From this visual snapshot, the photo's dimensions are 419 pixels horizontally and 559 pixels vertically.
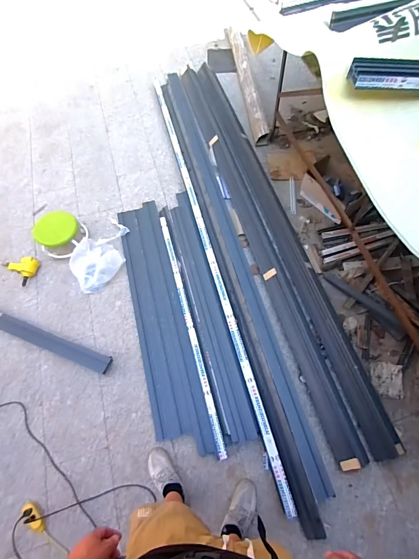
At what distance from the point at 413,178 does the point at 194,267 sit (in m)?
1.117

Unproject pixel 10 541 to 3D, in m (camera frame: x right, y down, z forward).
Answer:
(-0.860, 1.134, 1.267)

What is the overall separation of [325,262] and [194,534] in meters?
1.540

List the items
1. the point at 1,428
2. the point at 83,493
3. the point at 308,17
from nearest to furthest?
the point at 83,493 < the point at 1,428 < the point at 308,17

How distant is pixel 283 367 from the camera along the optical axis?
146.2cm

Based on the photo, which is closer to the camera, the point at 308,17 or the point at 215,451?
the point at 215,451

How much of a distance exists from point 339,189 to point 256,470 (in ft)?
5.816

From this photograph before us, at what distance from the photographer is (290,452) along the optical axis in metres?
1.293

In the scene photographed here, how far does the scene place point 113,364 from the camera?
1.610 meters

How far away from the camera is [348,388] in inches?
57.14

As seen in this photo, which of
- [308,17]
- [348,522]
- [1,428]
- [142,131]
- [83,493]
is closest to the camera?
[348,522]

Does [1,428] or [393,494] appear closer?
[393,494]

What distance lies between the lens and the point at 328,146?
2236 millimetres

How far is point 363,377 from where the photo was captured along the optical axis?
141.6 cm

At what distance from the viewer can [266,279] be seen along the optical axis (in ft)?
5.809

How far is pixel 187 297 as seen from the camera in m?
1.697

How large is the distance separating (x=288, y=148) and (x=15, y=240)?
6.594 ft

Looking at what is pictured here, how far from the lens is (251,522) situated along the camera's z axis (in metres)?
1.179

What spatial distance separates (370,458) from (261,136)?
2.191 meters

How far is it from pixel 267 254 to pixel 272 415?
0.936 metres

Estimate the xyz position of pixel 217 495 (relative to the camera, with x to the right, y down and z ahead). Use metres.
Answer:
(0.040, 0.993, 1.310)

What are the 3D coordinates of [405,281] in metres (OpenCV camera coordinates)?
(1.140, 0.015, 1.688)

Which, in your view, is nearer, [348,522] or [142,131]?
[348,522]
